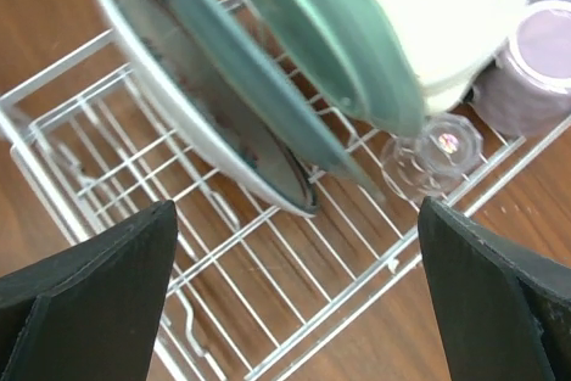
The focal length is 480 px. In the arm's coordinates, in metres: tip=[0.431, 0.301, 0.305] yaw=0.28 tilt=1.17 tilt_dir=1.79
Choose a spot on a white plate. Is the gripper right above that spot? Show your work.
White plate: pixel (164, 68)
Spot straight below the gripper: (254, 260)
Gap right in the picture ≈ -0.051 m
Gap up in the picture ≈ 0.066 m
Picture right, in the arm's axes = (cos(yaw), sin(yaw)) = (cos(0.28), sin(0.28)) = (0.961, 0.276)
Picture up, in the arm's axes = (-sin(yaw), cos(yaw)) = (-0.276, 0.961)
Move = gap right × picture right + gap up × picture up = -0.051 × (0.961, 0.276) + 0.066 × (-0.276, 0.961) = (-0.067, 0.049) m
New position = tip + move = (0.431, 0.301) + (-0.067, 0.049) = (0.364, 0.350) m
Length of the move = √((-0.067)² + 0.049²) = 0.083 m
Lined up (within 0.02 m)? 0.083 ≥ 0.02, so no
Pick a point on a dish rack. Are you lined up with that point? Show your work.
Dish rack: pixel (268, 283)
Spot straight below the gripper: (254, 260)
Gap right in the picture ≈ 0.012 m
Gap up in the picture ≈ -0.019 m
Picture right, in the arm's axes = (cos(yaw), sin(yaw)) = (cos(0.28), sin(0.28)) = (0.961, 0.276)
Picture up, in the arm's axes = (-sin(yaw), cos(yaw)) = (-0.276, 0.961)
Move = gap right × picture right + gap up × picture up = 0.012 × (0.961, 0.276) + (-0.019) × (-0.276, 0.961) = (0.017, -0.015) m
New position = tip + move = (0.431, 0.301) + (0.017, -0.015) = (0.448, 0.286) m
Length of the move = √(0.017² + (-0.015)²) = 0.023 m
Lined up (within 0.02 m)? 0.023 ≥ 0.02, so no
